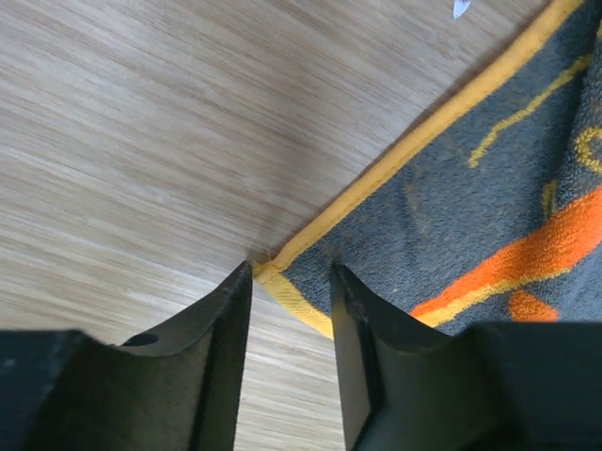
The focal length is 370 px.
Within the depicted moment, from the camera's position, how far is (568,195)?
0.133m

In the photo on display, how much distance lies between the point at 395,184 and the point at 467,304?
7.2 centimetres

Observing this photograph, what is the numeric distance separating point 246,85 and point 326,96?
25mm

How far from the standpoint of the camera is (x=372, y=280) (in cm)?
15.8

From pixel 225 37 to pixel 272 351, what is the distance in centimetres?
13.7

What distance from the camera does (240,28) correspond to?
0.344 ft

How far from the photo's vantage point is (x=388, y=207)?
0.138 meters

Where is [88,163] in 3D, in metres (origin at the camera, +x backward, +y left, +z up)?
(-0.124, 0.072, 0.022)

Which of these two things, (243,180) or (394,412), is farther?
(243,180)

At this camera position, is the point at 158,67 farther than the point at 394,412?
Yes

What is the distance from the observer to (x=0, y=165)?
122 millimetres

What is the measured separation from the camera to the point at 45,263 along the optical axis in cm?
14.4

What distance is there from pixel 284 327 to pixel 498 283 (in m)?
0.096

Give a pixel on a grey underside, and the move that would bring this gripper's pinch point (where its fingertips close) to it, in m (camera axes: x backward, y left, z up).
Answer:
(451, 216), offset (0.008, -0.061, 0.022)

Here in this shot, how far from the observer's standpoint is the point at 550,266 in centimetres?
14.9

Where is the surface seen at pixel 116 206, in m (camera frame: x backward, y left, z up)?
(-0.133, 0.067, 0.008)

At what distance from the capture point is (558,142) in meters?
0.126
